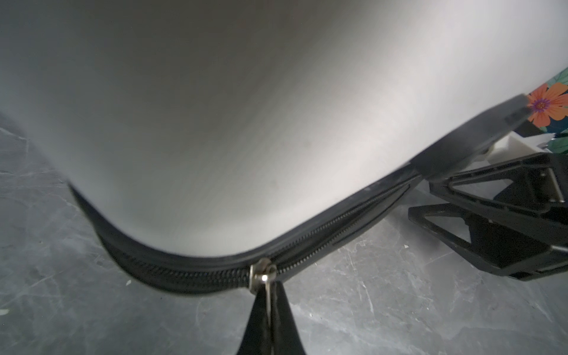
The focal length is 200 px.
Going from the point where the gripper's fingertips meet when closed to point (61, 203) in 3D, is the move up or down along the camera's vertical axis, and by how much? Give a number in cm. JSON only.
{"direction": "up", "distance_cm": 3.3}

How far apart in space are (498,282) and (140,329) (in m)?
0.412

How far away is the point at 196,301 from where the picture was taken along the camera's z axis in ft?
0.526

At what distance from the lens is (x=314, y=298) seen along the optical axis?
0.613ft

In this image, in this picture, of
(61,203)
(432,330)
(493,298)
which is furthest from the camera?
(493,298)

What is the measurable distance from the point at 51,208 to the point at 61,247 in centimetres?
3.5

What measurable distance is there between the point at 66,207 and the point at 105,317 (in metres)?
0.092

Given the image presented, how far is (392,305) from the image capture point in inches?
8.09

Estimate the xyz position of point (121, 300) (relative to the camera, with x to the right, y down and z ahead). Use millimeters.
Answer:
(-115, 84, 148)

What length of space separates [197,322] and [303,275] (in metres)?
0.098

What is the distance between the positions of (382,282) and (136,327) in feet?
0.749

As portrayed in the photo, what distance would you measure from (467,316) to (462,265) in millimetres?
58

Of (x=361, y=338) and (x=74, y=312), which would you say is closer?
(x=74, y=312)

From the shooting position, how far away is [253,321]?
0.070 metres

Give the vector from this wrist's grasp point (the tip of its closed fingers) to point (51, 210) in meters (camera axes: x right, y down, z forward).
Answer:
(-0.183, -0.028, 0.068)

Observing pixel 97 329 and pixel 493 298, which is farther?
pixel 493 298

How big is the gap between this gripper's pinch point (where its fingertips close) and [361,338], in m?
0.148

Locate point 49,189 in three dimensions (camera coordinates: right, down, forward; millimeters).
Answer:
(-193, 7, 169)

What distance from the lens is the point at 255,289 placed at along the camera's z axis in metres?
0.092

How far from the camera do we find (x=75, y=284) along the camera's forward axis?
0.146m

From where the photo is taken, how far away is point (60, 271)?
0.147m

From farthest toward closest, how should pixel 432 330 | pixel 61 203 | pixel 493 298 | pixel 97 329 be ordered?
pixel 493 298, pixel 432 330, pixel 61 203, pixel 97 329

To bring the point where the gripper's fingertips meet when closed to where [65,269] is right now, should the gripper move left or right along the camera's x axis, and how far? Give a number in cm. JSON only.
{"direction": "left", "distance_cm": 15.6}

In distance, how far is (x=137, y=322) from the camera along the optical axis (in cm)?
14.5

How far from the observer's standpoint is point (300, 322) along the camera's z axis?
17.4 centimetres

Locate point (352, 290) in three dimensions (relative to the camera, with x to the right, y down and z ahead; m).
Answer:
(0.079, 0.105, 0.201)

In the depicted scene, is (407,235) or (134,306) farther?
(407,235)
